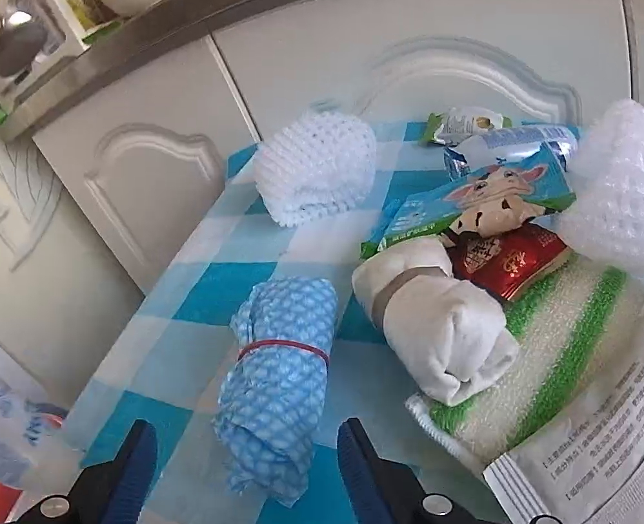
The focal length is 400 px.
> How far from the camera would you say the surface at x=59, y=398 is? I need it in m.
Approx. 0.627m
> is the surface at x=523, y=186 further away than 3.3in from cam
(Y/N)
Y
